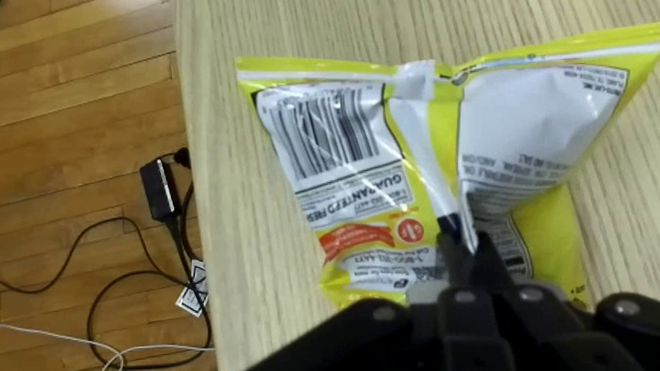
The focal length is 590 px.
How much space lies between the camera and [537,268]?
0.547 ft

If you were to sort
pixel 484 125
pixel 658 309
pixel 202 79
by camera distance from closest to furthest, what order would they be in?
pixel 658 309, pixel 484 125, pixel 202 79

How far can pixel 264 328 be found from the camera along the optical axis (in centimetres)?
23.6

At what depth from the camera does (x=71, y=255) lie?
3.385 feet

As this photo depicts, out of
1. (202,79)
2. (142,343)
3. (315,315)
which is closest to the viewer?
(315,315)

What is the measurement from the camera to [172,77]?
1074mm

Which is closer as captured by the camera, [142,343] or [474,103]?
[474,103]

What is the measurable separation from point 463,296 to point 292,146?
67 mm

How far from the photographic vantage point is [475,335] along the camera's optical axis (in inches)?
4.10

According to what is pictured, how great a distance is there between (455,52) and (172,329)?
81.5 centimetres

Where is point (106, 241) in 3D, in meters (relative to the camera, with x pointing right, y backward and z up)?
(-0.382, -1.022, -0.096)

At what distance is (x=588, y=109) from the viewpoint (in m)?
0.14

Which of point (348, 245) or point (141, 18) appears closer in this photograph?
point (348, 245)

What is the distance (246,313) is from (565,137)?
14.6 centimetres

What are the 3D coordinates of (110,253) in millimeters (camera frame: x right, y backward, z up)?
(-374, -1014, -116)

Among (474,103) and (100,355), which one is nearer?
(474,103)

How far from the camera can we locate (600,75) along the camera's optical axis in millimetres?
144

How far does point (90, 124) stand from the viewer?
42.97 inches

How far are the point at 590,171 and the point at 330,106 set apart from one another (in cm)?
11.9

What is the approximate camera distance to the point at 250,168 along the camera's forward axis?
0.26 metres

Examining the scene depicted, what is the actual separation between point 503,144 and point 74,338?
1.00 meters

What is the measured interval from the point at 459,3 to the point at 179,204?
81.3 centimetres

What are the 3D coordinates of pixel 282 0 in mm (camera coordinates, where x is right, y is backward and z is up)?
(-22, -279, 86)
